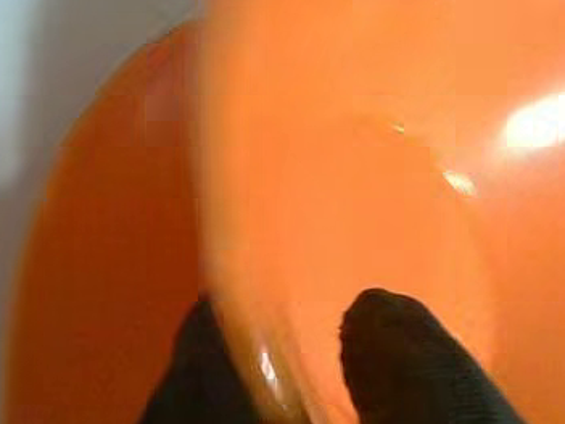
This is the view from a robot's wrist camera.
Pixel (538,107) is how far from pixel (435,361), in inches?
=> 5.7
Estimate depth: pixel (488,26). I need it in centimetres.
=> 18.3
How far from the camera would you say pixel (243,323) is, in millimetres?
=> 74
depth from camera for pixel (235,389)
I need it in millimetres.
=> 68
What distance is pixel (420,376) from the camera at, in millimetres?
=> 71
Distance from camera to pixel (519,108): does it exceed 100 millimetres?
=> yes
